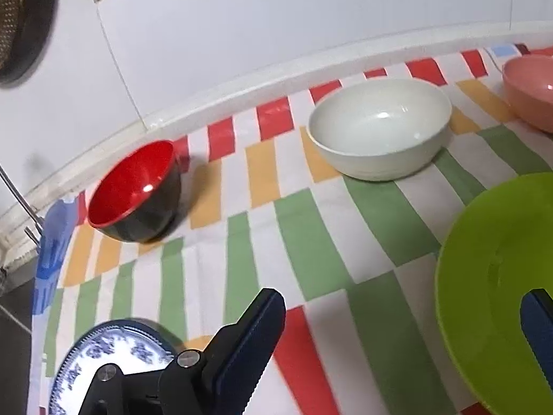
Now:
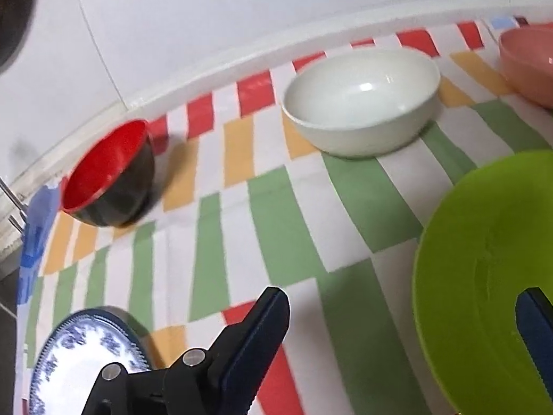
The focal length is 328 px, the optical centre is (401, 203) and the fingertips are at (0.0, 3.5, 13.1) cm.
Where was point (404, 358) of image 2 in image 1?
[428, 357]
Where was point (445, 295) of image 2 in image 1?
[463, 301]
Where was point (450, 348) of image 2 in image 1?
[470, 345]
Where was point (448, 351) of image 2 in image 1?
[468, 348]
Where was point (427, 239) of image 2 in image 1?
[445, 255]
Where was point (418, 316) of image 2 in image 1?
[441, 321]
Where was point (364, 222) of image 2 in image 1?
[386, 240]
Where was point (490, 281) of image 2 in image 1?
[501, 289]
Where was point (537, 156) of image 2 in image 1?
[539, 178]
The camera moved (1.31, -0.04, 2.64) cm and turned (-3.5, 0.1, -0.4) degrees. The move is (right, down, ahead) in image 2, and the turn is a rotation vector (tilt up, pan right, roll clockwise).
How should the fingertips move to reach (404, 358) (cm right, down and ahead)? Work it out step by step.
Match in image 1: (428, 357)
Lens distortion: too large to triangulate
Depth ≈ 15.6 cm
Right of the camera ≈ 0.2 cm
Down from the camera ≈ 8.0 cm
From the fingertips = (right, down, depth) − fingertips = (0.2, 8.0, 15.6) − (0.0, 3.5, 13.1) = (0.2, 4.5, 2.5) cm
Between the fingers? no
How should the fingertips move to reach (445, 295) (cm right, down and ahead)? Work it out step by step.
Match in image 1: (463, 301)
Lens distortion: too large to triangulate
Depth ≈ 15.7 cm
Right of the camera ≈ 2.2 cm
Down from the camera ≈ 4.6 cm
From the fingertips = (right, down, depth) − fingertips = (2.2, 4.6, 15.7) − (0.0, 3.5, 13.1) = (2.2, 1.1, 2.6) cm
Between the fingers? no
